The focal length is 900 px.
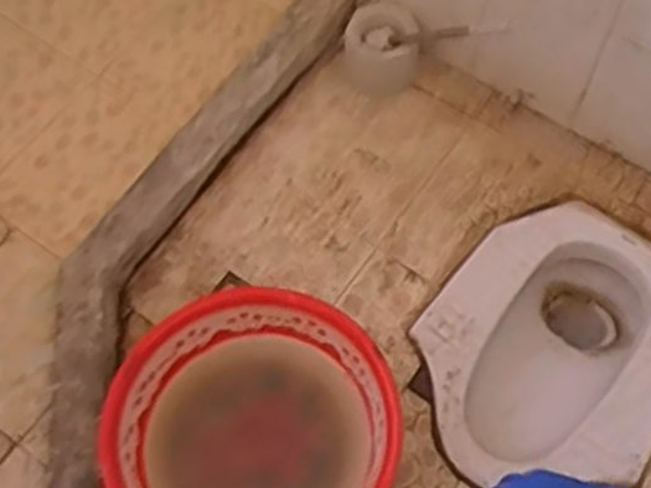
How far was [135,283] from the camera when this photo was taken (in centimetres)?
137.3

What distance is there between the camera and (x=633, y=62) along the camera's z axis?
4.232ft

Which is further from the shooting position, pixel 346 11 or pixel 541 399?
pixel 346 11

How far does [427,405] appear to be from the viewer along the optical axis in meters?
1.292

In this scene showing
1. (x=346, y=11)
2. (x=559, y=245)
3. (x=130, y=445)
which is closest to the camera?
(x=130, y=445)

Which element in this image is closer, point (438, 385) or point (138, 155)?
point (438, 385)

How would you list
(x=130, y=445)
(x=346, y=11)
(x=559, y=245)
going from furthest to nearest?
(x=346, y=11) > (x=559, y=245) > (x=130, y=445)

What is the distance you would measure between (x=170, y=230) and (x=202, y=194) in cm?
7.8

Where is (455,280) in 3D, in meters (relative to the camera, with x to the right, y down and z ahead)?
(0.200, 0.055, 1.365)

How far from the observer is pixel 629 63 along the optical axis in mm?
1295

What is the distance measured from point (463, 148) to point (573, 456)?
1.693 ft

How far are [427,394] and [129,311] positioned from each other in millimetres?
459

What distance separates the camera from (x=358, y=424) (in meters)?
1.217

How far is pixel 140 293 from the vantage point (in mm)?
1364

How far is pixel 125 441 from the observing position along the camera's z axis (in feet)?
3.903

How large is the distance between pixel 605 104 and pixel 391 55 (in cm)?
36.1

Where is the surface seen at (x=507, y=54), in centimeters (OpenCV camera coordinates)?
(29.0, -30.2, 140.3)

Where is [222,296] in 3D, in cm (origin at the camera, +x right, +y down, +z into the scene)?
(-14.4, 7.3, 126.8)

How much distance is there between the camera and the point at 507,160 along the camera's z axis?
1457mm

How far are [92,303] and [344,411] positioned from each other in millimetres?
387

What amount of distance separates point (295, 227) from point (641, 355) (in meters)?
0.559

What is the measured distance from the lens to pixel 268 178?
4.769 feet

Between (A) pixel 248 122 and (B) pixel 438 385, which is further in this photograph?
(A) pixel 248 122
